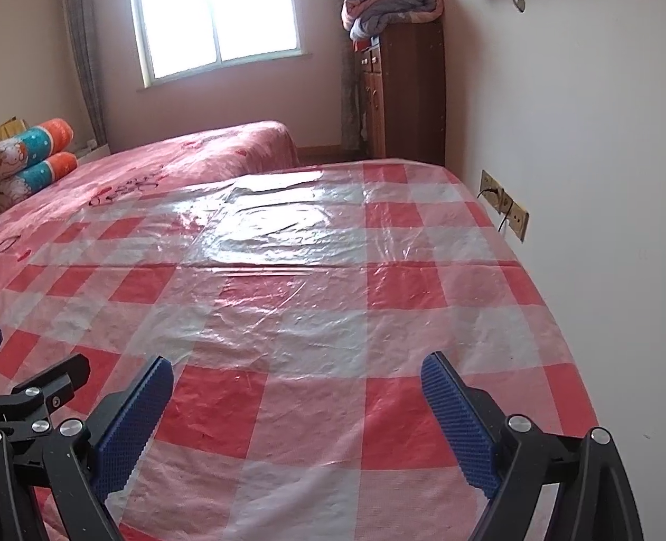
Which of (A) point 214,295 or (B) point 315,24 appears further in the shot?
(B) point 315,24

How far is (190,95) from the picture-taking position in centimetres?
223.8

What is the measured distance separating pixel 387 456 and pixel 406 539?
0.045m

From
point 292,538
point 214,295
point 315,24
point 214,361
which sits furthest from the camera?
point 315,24

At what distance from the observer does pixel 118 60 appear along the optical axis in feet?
6.434

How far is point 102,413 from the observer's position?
67mm

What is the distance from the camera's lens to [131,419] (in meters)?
0.072

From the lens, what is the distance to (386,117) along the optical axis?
4.551ft

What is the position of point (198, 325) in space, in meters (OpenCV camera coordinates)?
(-0.095, 0.039, 0.216)

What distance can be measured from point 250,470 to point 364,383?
0.256 ft

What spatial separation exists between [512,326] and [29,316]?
17.09 inches

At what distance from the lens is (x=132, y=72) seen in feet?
6.744

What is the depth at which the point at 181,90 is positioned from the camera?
2206 mm

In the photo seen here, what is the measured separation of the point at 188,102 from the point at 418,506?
290.4 centimetres

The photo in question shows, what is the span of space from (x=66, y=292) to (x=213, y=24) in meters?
2.740

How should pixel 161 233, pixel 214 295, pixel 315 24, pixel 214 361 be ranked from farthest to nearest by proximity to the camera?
pixel 315 24 > pixel 161 233 > pixel 214 295 > pixel 214 361

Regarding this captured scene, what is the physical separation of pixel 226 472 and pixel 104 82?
10.875 feet

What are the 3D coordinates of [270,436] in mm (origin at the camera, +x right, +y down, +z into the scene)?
(-30, 85, 149)

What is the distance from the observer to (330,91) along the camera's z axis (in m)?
2.265

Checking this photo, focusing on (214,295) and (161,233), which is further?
(161,233)

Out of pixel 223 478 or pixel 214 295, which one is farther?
pixel 214 295

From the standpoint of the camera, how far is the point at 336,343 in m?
0.199

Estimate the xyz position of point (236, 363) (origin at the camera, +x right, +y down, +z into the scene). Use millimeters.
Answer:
(-59, 58, 188)
